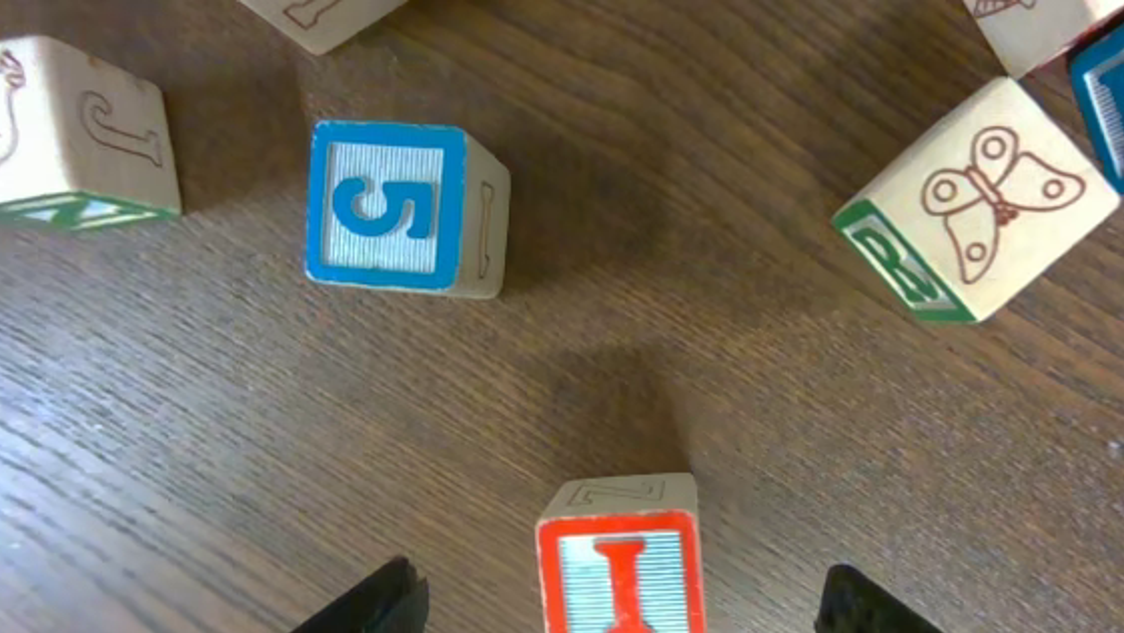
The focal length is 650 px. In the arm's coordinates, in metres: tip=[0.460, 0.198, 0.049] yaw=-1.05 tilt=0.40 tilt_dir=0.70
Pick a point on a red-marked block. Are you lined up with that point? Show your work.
Red-marked block: pixel (620, 569)
Where the gripper would land: (626, 547)
Error right in the picture ≈ -0.001 m
Error up in the picture ≈ -0.004 m
Picture right, in the arm's axes = (cos(yaw), sin(yaw)) = (cos(-1.05), sin(-1.05)) = (0.498, -0.867)
Picture up, in the arm's axes = (-sin(yaw), cos(yaw)) = (0.867, 0.498)
Move = error right × picture right + error up × picture up = -0.001 × (0.498, -0.867) + (-0.004) × (0.867, 0.498) = (-0.004, -0.001) m
Target = tip + move = (0.460, 0.198) + (-0.004, -0.001) = (0.456, 0.197) m
Distance to move = √((-0.004)² + (-0.001)²) = 0.004 m
Lined up (within 0.02 m)? 0.004 < 0.02, so yes
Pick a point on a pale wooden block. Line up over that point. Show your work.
Pale wooden block: pixel (990, 199)
Where the gripper would land: (626, 547)
Error right in the picture ≈ 0.061 m
Error up in the picture ≈ 0.063 m
Picture right, in the arm's axes = (cos(yaw), sin(yaw)) = (cos(-1.05), sin(-1.05)) = (0.498, -0.867)
Picture up, in the arm's axes = (-sin(yaw), cos(yaw)) = (0.867, 0.498)
Move = error right × picture right + error up × picture up = 0.061 × (0.498, -0.867) + 0.063 × (0.867, 0.498) = (0.085, -0.022) m
Target = tip + move = (0.460, 0.198) + (0.085, -0.022) = (0.545, 0.176) m
Distance to move = √(0.085² + (-0.022)²) = 0.088 m
Lined up to begin with (within 0.02 m)? 0.088 ≥ 0.02, so no
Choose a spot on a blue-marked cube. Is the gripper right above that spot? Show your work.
Blue-marked cube: pixel (411, 187)
Where the gripper would land: (626, 547)
Error right in the picture ≈ -0.040 m
Error up in the picture ≈ 0.065 m
Picture right, in the arm's axes = (cos(yaw), sin(yaw)) = (cos(-1.05), sin(-1.05)) = (0.498, -0.867)
Picture up, in the arm's axes = (-sin(yaw), cos(yaw)) = (0.867, 0.498)
Move = error right × picture right + error up × picture up = -0.040 × (0.498, -0.867) + 0.065 × (0.867, 0.498) = (0.036, 0.067) m
Target = tip + move = (0.460, 0.198) + (0.036, 0.067) = (0.496, 0.265) m
Distance to move = √(0.036² + 0.067²) = 0.076 m
Lined up (within 0.02 m)? 0.076 ≥ 0.02, so no
